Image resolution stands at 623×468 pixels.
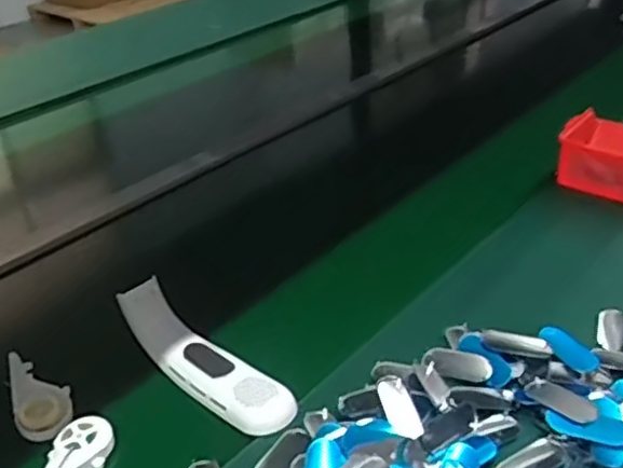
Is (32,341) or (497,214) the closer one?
(497,214)

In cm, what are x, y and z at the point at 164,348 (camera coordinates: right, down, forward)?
(-13.5, 10.5, 64.0)

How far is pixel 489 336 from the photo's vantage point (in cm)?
60.9

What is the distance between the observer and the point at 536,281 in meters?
0.867

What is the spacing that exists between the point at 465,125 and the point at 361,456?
51.11 inches

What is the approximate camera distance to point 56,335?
161.6 centimetres

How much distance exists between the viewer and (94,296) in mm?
1686

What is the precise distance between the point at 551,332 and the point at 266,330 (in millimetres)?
940

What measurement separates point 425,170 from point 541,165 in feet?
1.497

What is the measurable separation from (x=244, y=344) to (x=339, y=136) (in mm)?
622

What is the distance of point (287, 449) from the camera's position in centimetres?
54.9

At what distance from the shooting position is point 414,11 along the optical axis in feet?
9.253

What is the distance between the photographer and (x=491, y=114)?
1.627 metres

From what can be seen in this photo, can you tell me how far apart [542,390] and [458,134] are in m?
1.213

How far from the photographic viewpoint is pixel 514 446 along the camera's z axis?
1.733 feet

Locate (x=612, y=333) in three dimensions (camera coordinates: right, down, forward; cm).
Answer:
(27.0, 8.9, 62.8)

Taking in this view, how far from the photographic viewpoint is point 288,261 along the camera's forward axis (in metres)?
2.038

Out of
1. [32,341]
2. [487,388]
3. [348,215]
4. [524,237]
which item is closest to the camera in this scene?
[487,388]

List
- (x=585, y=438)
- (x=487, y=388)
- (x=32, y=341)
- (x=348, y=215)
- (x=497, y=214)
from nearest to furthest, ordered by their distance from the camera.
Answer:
(x=585, y=438), (x=487, y=388), (x=497, y=214), (x=32, y=341), (x=348, y=215)

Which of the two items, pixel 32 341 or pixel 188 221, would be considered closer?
pixel 32 341

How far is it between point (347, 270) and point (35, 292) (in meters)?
0.720

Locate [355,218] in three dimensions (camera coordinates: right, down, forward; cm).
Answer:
(12.2, -4.5, 192.0)

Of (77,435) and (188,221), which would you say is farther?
(188,221)
